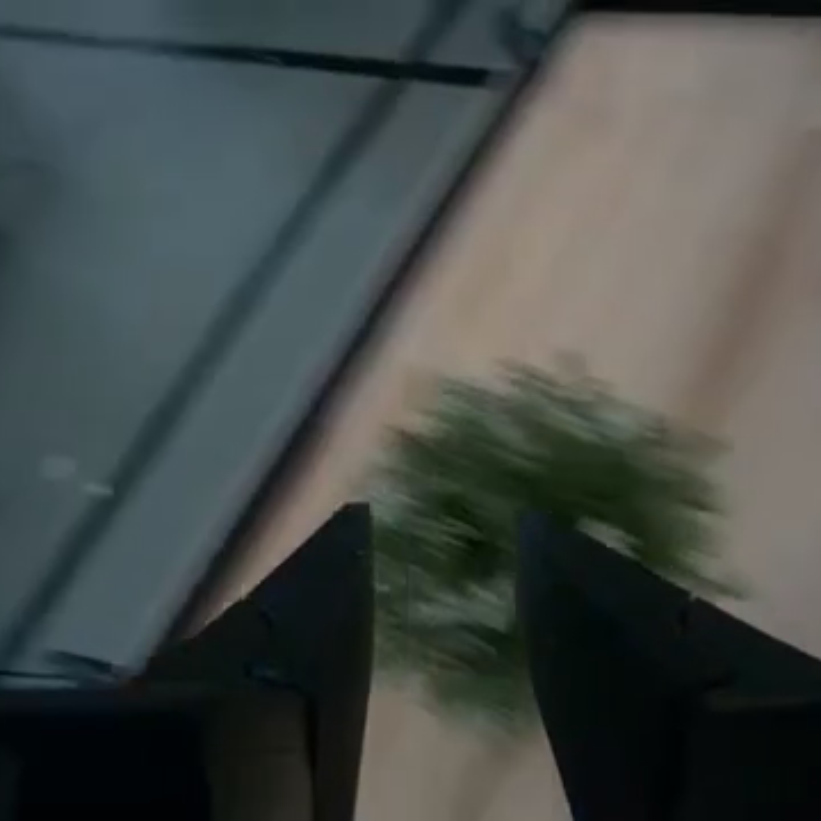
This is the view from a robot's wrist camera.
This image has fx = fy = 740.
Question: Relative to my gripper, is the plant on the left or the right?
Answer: right

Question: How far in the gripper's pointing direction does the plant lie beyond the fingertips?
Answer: approximately 189 millimeters

